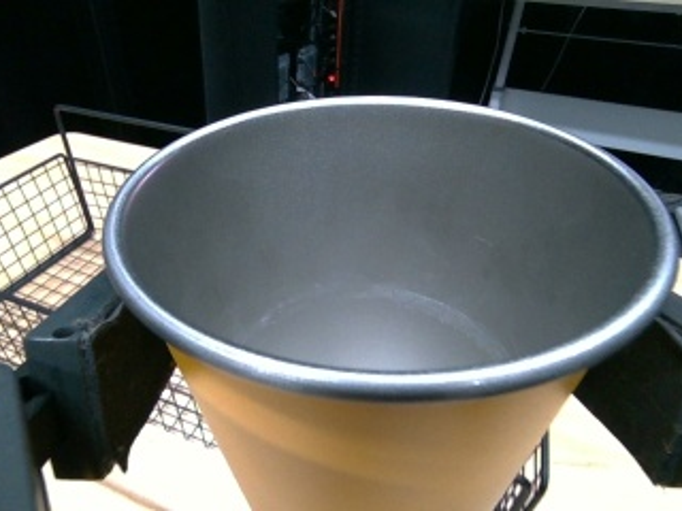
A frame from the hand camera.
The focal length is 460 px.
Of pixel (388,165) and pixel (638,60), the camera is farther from pixel (638,60).
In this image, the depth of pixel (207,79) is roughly five feet.
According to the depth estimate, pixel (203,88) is five feet from the camera.
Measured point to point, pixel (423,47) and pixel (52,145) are four feet apart.
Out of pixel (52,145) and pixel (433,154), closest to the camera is pixel (433,154).
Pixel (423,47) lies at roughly five feet from the camera.
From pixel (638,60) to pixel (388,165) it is six feet.
